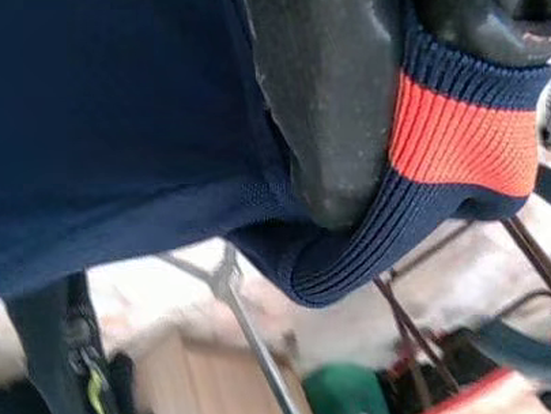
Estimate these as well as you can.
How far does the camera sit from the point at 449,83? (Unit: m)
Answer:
Looks like 0.063 metres.
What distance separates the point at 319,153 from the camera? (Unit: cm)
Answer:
About 6.6 centimetres.
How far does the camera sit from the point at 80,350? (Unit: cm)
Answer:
About 72.0 centimetres from the camera.
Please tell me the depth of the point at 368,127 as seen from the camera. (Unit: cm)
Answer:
6.5 centimetres from the camera.
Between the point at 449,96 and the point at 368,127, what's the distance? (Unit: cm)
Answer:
Roughly 1.0 centimetres.
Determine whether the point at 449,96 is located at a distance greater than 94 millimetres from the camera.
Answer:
No.
